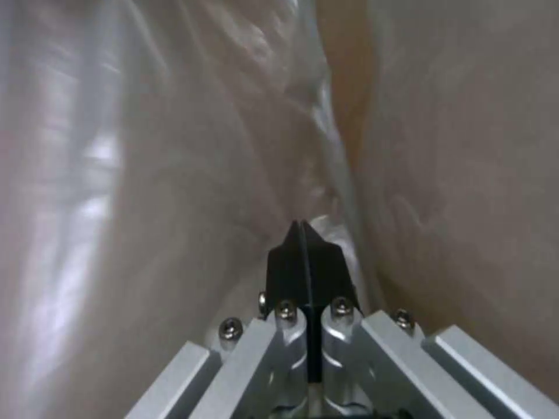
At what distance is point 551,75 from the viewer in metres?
0.18

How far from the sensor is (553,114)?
0.18m
